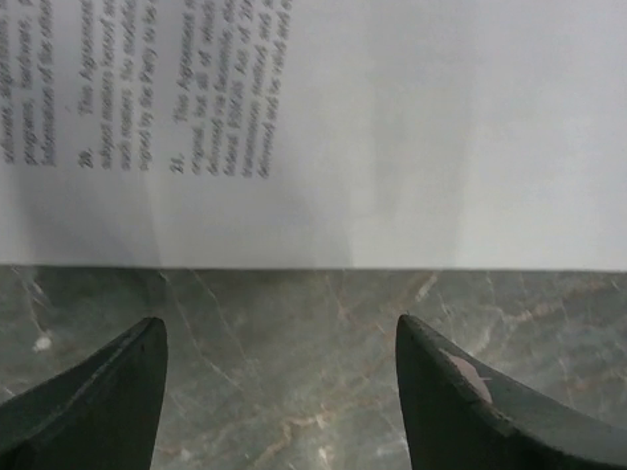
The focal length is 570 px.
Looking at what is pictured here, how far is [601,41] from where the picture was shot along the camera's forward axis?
162 millimetres

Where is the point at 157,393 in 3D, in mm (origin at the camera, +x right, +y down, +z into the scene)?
(-37, 38, 134)

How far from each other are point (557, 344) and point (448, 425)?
0.406ft

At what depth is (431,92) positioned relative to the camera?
0.153 m

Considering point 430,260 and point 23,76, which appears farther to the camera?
point 430,260

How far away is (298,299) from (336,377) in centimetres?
3.3

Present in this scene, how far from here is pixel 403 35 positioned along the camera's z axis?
14.4cm

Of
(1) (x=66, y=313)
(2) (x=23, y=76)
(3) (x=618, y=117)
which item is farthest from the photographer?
(3) (x=618, y=117)

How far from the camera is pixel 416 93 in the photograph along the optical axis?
152mm

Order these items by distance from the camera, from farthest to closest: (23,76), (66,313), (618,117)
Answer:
(618,117), (66,313), (23,76)

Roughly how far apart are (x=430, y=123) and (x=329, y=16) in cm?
4.0

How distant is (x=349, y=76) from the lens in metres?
0.144

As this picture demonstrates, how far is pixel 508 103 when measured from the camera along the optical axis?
0.529 feet

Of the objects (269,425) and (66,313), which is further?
(269,425)

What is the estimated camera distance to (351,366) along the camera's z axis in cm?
18.1

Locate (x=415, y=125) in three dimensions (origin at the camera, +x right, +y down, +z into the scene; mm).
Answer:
(27, -29, 155)

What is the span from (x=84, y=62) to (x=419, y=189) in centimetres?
9.2

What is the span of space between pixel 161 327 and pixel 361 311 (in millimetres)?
62

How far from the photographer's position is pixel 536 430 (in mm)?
77

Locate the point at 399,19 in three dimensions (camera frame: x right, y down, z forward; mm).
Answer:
(21, -53, 143)

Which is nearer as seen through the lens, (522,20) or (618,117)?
(522,20)

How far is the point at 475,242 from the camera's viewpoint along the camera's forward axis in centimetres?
17.6

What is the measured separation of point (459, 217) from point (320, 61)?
0.208 ft
